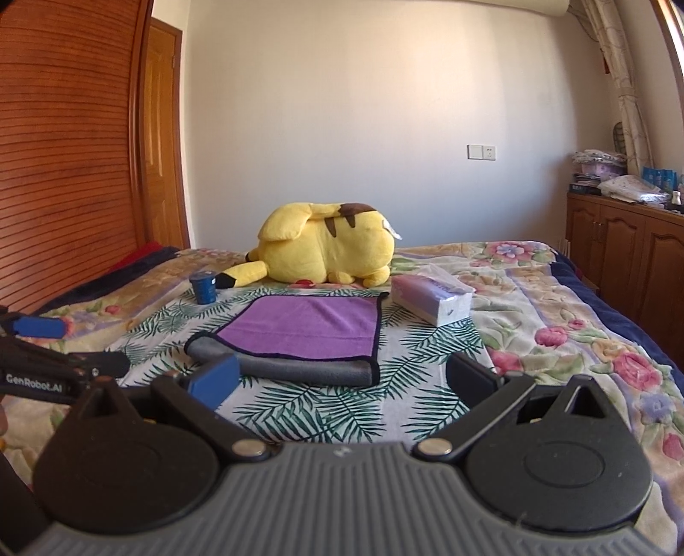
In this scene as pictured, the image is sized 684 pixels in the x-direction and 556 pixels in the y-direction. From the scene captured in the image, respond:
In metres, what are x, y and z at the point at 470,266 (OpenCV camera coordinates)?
(0.394, -0.046, 0.932)

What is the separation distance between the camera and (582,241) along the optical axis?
1409 mm

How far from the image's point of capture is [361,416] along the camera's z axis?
33.8cm

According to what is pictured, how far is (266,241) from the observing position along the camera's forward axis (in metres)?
0.849

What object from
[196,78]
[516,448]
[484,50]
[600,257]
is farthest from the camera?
[196,78]

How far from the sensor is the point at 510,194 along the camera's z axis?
1633 millimetres

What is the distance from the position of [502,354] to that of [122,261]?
1131 millimetres

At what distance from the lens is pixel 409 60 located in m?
1.494

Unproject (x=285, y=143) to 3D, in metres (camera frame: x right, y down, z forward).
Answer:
(-0.356, -0.835, 1.781)

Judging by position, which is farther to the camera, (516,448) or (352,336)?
(352,336)

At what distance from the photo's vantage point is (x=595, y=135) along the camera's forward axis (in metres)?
1.364

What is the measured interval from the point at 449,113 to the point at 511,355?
5.143 feet

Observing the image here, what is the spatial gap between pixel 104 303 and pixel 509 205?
1.957m

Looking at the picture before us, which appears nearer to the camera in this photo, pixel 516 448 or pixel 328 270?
pixel 516 448

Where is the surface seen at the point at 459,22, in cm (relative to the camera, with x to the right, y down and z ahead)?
(70.3, -156.5, 134.2)

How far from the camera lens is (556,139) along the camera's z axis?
145.2 centimetres

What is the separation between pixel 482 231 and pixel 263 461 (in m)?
1.909

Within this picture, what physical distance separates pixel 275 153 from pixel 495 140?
132.2cm

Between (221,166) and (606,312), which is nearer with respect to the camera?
(606,312)

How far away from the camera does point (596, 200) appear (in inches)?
48.08

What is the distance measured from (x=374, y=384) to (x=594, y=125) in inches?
84.06

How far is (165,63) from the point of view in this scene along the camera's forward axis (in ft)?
4.953

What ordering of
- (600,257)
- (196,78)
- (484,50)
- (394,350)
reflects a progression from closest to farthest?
(394,350)
(600,257)
(484,50)
(196,78)
